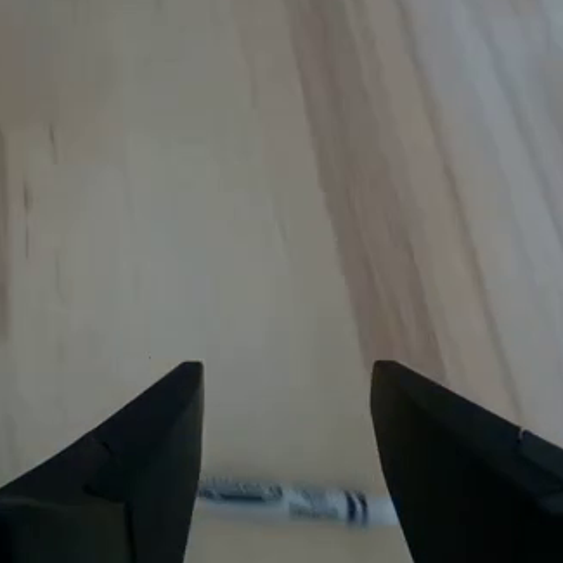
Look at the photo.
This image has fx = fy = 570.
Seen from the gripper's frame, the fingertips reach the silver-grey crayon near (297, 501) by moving 1 cm to the right, 7 cm down and 4 cm forward.
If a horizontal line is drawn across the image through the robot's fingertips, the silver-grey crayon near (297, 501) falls below it.
